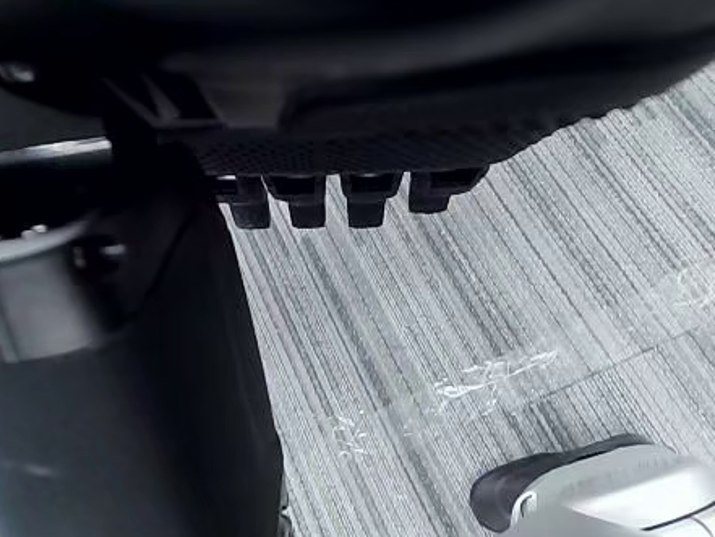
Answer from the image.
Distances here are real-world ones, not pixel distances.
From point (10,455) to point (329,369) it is 0.561 m.
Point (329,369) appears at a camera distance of 0.598 m.
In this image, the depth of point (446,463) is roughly 0.547 m.
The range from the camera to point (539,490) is 0.462 m.
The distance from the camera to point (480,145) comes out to 0.072 m.
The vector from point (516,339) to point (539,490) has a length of 0.165 m.
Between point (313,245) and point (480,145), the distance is 0.582 m.
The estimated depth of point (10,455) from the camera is 0.048 m.
